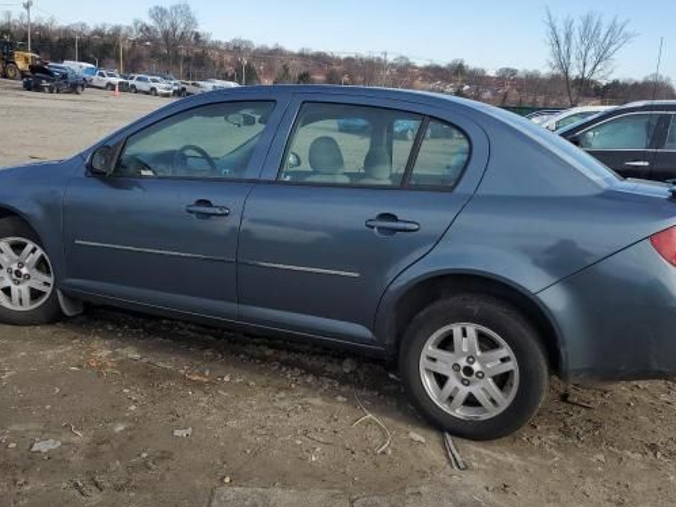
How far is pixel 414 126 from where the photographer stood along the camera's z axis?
357cm

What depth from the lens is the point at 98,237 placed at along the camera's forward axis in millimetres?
4234

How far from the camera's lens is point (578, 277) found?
311 cm

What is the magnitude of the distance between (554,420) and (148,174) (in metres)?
2.66

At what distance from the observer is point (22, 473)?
2981 millimetres

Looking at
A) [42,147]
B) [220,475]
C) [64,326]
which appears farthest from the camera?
[42,147]

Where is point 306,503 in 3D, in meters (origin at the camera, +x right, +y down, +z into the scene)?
(-0.13, 1.01, 2.87)

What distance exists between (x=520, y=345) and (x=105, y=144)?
2.70 m

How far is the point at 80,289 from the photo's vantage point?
14.4 ft

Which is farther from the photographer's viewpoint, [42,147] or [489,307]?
[42,147]

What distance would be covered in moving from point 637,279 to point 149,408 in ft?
7.92

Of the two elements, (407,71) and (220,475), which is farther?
(407,71)

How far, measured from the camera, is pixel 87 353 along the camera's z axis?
429cm

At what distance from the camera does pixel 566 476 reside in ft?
10.4

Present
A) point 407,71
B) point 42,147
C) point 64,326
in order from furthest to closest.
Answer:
point 407,71, point 42,147, point 64,326

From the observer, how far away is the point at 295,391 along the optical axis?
153 inches

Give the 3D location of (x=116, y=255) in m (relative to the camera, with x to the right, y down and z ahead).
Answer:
(-1.31, 0.01, 4.20)

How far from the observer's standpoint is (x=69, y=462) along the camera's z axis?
121 inches

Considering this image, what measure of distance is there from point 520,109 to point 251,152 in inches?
1241

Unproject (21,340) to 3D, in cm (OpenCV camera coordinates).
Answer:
(-197, 54, 443)

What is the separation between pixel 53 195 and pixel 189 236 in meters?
1.07

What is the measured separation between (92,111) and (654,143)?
2633 cm
